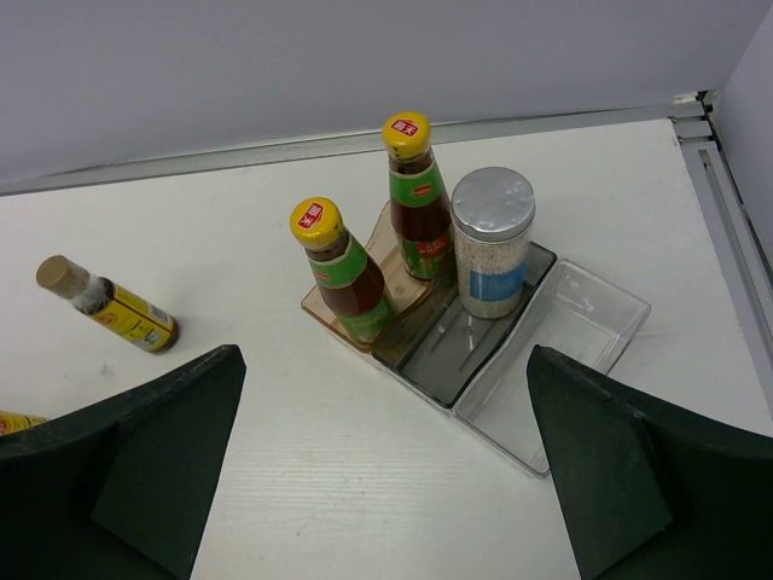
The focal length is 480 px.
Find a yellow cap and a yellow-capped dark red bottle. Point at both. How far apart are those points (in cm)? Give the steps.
Yellow cap: pixel (406, 129), depth ≈ 31.3 cm
Yellow-capped dark red bottle: pixel (350, 280), depth ≈ 33.9 cm
Difference in the image plane ≈ 10.6 cm
Depth difference = 33.9 − 31.3 = 2.6 cm
Distance = √(difference in the image plane² + depth difference²) = √(10.6² + 2.6²) = 10.9 cm
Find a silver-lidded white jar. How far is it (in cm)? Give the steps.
Position in the image: (492, 199)
Edges: (454, 242), (528, 242)
Size in the image = 528 − 454 = 74 px
Actual size ≈ 5.2 cm
Distance from the camera = focal length × actual size / size in the image = 480 × 5.2 / 74 = 33.7 cm
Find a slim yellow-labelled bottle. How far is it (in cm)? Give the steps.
Position in the image: (127, 314)
Edges: (97, 322), (118, 285)
Size in the image = √((118 − 97)² + (322 − 285)²) = 43 px
Actual size ≈ 3.7 cm
Distance from the camera = focal length × actual size / size in the image = 480 × 3.7 / 43 = 41.3 cm
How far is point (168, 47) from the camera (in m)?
0.485
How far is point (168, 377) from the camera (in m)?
0.113
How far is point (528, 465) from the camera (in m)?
0.388
